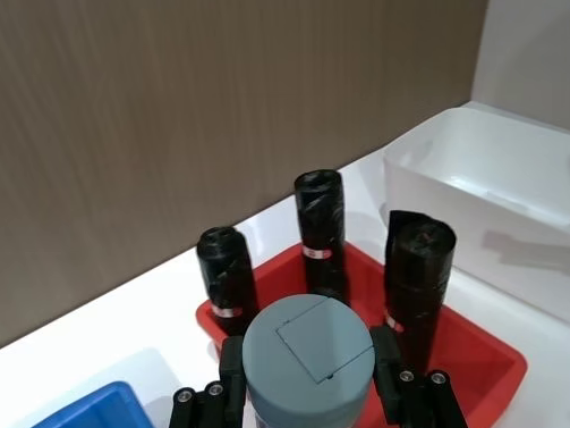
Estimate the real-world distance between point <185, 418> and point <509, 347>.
12.2 inches
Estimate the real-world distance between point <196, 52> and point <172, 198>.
7.0 inches
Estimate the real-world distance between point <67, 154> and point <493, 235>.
17.7 inches
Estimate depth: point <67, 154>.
17.8 inches
